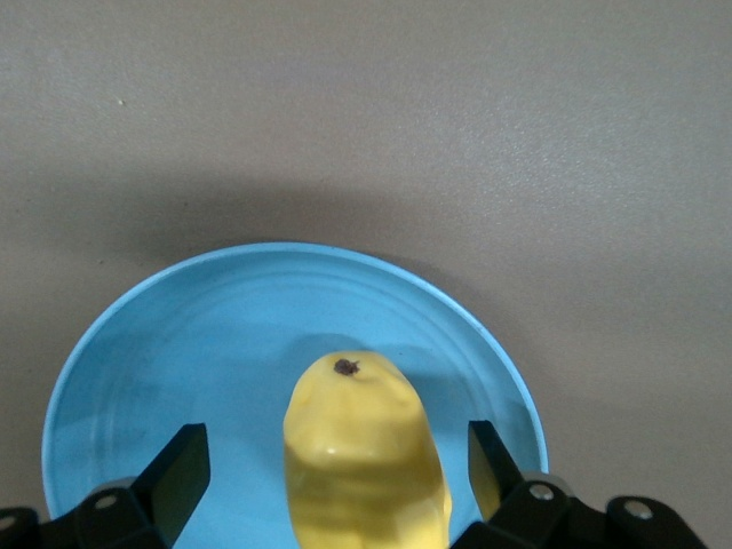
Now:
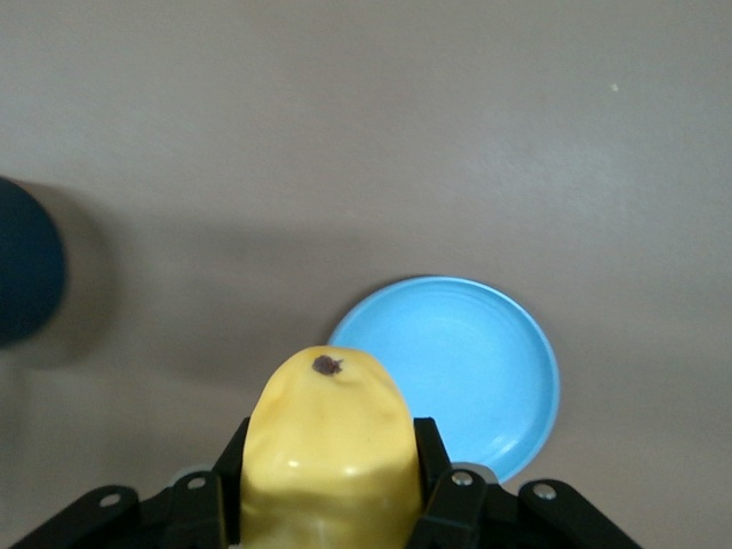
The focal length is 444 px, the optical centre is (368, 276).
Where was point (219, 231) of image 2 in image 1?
out of view
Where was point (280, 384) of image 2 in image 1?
moved
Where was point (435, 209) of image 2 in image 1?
[297, 96]
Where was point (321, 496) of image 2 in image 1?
moved
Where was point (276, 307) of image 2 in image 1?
out of view
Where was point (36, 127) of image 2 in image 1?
out of view
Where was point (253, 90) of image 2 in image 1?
out of view
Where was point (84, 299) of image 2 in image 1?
out of view
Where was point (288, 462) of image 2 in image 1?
moved
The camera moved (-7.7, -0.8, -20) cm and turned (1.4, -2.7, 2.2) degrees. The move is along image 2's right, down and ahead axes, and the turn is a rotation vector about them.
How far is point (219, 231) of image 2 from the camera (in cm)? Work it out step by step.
Match in image 1: out of view, so can't triangulate
Depth ~ 38.7 cm
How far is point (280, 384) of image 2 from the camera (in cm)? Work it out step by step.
Match in image 1: it moved, so can't triangulate
Depth ~ 12.3 cm
